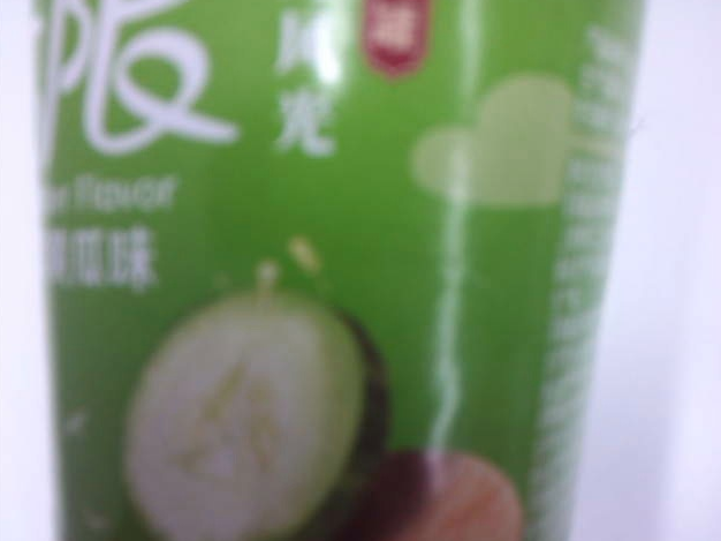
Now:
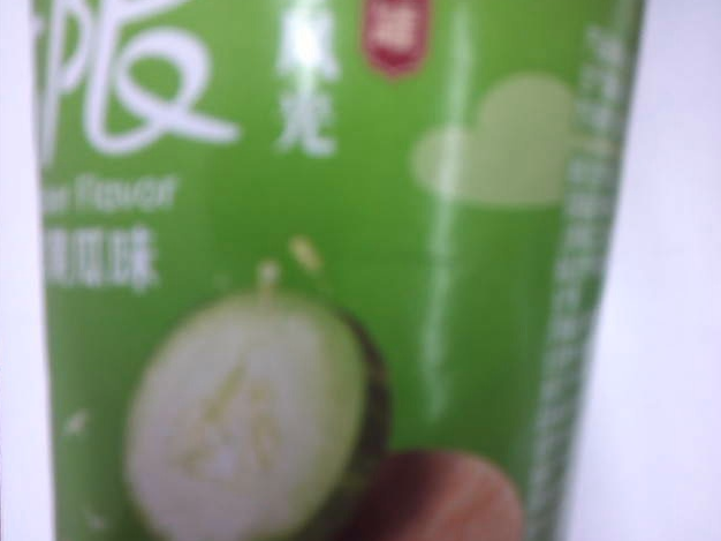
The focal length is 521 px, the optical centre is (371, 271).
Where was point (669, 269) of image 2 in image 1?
out of view
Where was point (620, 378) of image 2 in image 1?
out of view
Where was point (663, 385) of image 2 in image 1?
out of view
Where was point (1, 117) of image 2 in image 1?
out of view
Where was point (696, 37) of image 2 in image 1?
out of view
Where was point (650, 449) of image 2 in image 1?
out of view
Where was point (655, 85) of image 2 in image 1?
out of view
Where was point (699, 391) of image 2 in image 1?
out of view
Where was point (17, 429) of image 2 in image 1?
out of view
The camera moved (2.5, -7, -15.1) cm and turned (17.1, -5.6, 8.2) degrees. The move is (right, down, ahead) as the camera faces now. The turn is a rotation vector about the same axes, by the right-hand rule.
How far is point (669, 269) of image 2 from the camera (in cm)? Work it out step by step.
Same point in image 1: out of view, so can't triangulate
Depth ≈ 24.2 cm
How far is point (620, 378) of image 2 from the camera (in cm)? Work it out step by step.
Same point in image 1: out of view, so can't triangulate
Depth ≈ 24.0 cm
